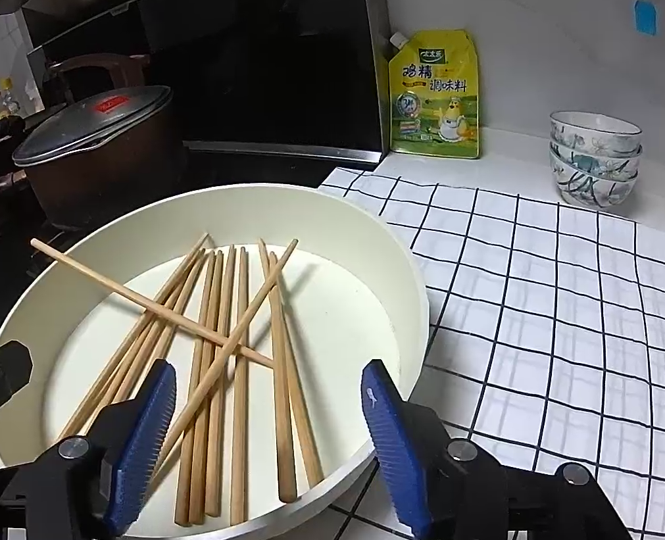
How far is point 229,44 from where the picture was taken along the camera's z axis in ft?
1.693

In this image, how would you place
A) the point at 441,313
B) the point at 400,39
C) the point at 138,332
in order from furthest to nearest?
the point at 400,39 > the point at 441,313 > the point at 138,332

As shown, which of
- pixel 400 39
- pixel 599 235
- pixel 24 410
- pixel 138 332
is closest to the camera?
pixel 24 410

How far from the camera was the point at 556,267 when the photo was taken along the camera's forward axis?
0.338m

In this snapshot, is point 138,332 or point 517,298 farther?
point 517,298

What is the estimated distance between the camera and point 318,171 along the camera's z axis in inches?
20.95

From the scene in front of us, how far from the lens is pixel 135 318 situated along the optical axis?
299 mm

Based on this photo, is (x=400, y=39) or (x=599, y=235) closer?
(x=599, y=235)

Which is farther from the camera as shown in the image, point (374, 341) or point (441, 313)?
point (441, 313)

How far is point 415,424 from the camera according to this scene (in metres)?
0.091

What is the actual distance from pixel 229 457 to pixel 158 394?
0.431 ft

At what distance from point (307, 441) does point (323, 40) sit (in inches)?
18.31

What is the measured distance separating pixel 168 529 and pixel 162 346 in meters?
0.135

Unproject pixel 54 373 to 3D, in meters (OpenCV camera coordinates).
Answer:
(-0.214, 0.082, 0.254)

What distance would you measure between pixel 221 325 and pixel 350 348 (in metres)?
0.093

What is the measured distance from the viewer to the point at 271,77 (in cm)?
52.9

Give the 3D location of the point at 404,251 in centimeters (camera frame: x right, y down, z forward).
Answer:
(4.4, -1.1, 24.4)

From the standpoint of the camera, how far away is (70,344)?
27.8 cm

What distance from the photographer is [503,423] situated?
232 millimetres

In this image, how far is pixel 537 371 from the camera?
258 mm

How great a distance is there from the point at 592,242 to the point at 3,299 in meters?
0.678

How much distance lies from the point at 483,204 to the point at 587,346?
19.2 cm

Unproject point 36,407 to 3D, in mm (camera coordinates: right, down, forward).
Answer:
(-209, 100, 221)
